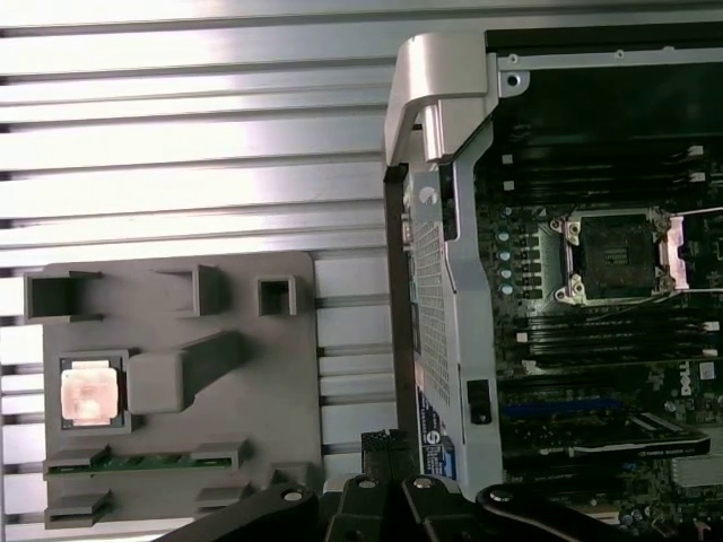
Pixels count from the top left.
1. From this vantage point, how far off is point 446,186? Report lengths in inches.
About 8.6 in from the camera.
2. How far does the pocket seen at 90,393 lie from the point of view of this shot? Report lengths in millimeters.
341 mm.
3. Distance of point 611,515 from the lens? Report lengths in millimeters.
It's roughly 336 mm from the lens.
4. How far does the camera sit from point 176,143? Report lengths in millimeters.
It's about 370 mm away.
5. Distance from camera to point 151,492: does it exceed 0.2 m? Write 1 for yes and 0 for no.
1
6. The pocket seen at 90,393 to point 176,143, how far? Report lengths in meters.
I'd say 0.209 m.
